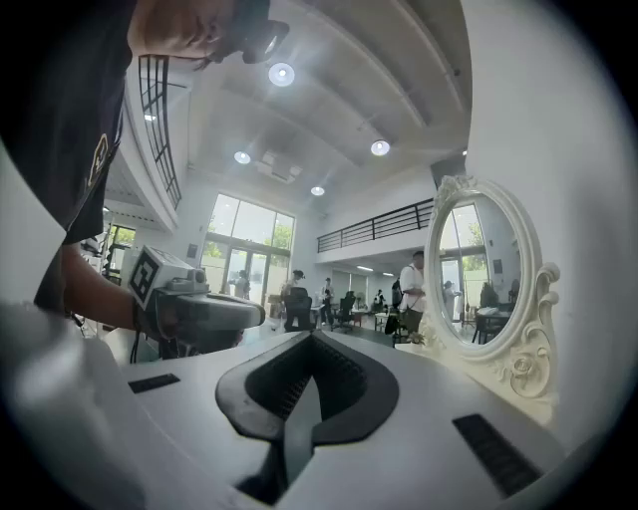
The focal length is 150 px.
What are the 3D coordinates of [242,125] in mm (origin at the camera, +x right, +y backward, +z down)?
(-2024, -3043, -3528)

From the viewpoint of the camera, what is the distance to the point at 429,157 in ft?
11.52

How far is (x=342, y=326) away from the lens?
162.16 inches

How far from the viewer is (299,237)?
6295mm

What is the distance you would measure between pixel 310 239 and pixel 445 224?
6.10 meters

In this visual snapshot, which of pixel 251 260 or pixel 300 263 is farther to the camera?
pixel 300 263

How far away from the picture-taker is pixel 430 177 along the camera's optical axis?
11.887 feet

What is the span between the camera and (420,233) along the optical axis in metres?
3.59

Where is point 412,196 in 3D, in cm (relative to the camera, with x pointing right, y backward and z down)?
(281.2, -395.1, -179.8)

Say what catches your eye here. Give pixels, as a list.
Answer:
- mirror (479, 279)

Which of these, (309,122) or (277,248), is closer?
(309,122)

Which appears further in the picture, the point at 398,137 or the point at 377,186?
the point at 377,186

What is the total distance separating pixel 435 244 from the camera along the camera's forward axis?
0.65 metres

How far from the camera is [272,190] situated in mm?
5605

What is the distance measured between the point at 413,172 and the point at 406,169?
0.30m

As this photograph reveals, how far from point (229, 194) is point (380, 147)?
517.3cm

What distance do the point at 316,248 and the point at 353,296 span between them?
10.766ft

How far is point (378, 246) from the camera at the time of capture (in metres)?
4.54
